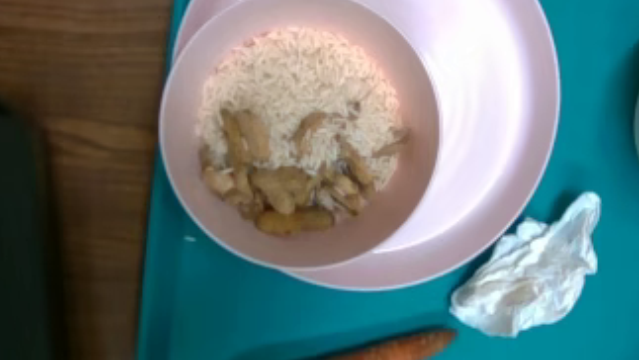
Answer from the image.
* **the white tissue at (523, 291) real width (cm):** 5.0
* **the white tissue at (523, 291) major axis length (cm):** 9.1
